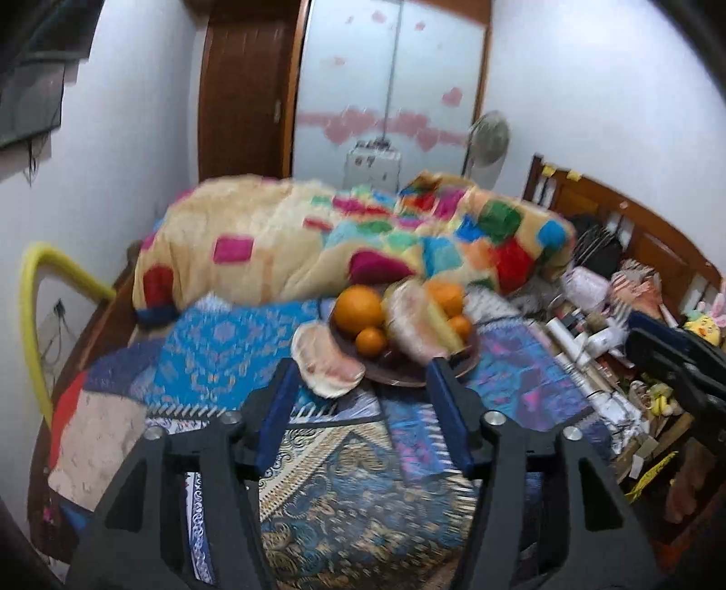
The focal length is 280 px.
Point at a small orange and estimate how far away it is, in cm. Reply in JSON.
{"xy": [371, 343], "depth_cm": 30.5}
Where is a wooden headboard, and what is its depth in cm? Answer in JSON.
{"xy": [563, 183], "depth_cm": 122.0}
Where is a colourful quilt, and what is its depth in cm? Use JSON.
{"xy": [250, 240], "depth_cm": 59.1}
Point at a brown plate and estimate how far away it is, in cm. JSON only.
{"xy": [404, 373], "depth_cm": 29.2}
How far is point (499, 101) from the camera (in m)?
1.615
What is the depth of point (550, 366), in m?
0.321
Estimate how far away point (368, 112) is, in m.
1.775
